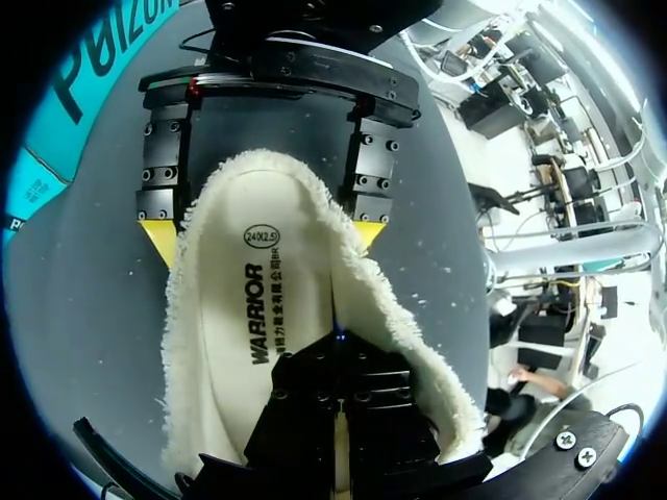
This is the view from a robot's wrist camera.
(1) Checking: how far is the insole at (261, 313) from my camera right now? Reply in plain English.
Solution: About 3.9 inches.
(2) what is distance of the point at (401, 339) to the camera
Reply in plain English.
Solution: Estimated at 3.2 inches.
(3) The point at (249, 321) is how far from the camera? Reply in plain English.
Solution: The camera is 3.8 inches from the point at (249, 321).
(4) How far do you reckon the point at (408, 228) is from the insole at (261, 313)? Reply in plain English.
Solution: ~4.9 inches
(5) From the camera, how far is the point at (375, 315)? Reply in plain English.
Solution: Close to 3.5 inches.
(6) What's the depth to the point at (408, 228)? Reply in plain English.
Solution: Depth: 6.6 inches.
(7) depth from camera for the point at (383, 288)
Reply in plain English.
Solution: 3.5 inches or so.
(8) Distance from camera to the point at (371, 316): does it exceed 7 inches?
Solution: no
